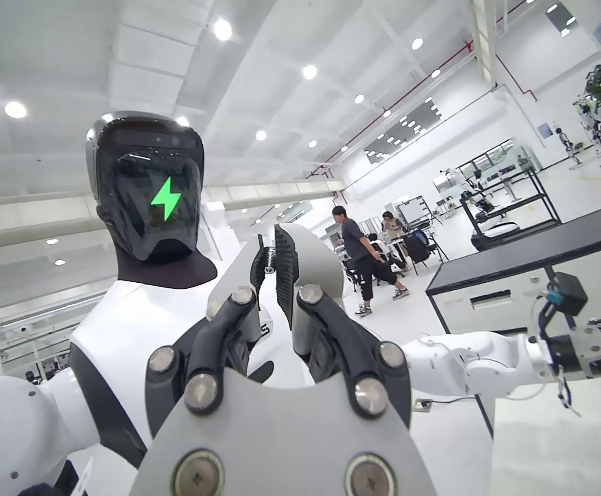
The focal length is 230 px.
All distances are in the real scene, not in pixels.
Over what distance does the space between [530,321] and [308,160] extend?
5.76 m

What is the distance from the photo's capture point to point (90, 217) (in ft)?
11.16

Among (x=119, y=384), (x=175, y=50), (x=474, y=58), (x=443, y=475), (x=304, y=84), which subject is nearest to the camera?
(x=119, y=384)

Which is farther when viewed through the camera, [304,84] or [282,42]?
[304,84]

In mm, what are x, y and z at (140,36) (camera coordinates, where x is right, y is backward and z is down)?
(-1498, -2141, -2080)

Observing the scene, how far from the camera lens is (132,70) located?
2.40 metres

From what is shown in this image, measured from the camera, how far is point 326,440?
50 mm

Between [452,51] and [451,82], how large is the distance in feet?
2.17

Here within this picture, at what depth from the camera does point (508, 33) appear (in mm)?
3624

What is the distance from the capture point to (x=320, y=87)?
148.04 inches

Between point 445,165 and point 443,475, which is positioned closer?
point 443,475

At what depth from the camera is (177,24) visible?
218.6 centimetres

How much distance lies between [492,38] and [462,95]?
4.235ft

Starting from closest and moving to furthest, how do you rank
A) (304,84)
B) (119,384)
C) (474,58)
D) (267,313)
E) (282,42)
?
(119,384) < (267,313) < (282,42) < (304,84) < (474,58)

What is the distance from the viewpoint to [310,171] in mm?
6382

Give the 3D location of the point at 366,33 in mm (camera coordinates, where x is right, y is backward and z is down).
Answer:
(1153, -3117, -3059)

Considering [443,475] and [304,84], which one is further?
[304,84]

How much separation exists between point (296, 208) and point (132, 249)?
229.51 inches

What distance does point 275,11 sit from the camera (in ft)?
7.96

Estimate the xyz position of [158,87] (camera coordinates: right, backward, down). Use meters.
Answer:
(-1.605, -2.700, -1.896)

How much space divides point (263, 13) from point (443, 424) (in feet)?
12.84

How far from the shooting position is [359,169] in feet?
20.57

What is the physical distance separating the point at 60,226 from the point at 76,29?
2.67 m
